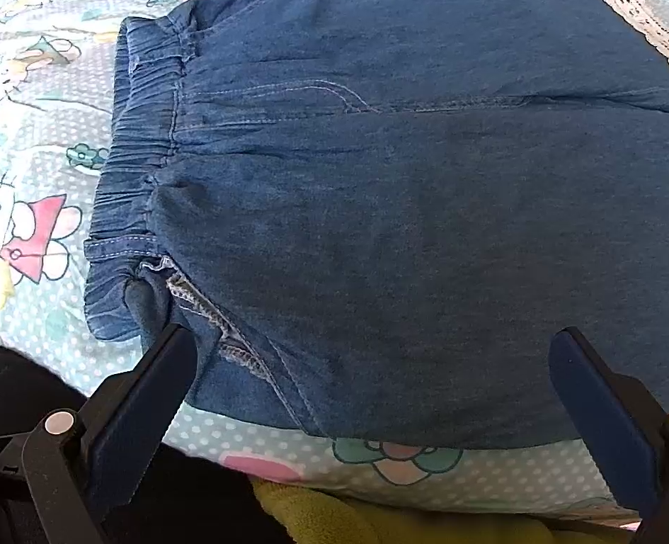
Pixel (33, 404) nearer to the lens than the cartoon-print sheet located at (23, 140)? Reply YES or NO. YES
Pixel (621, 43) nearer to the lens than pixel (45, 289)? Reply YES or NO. NO
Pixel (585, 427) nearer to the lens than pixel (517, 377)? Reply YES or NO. YES
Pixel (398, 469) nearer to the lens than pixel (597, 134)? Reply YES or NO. YES
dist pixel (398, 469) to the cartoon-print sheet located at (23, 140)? approx. 28.1 centimetres
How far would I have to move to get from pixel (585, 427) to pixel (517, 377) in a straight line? approx. 7.3 centimetres
